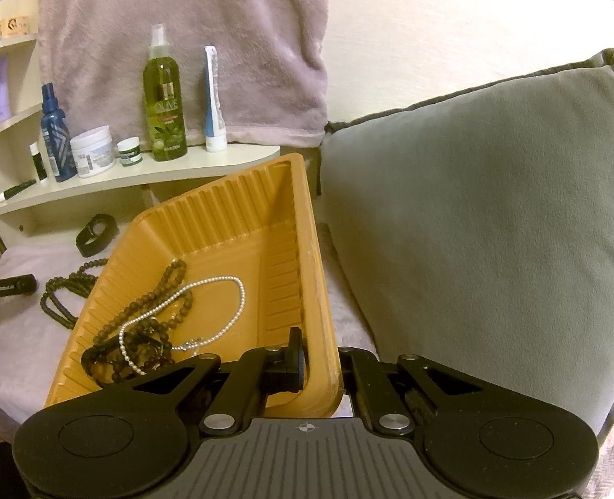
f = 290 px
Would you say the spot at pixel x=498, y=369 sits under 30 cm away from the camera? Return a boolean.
true
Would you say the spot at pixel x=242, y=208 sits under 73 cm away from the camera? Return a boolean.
true
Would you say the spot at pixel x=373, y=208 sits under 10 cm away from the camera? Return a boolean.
false
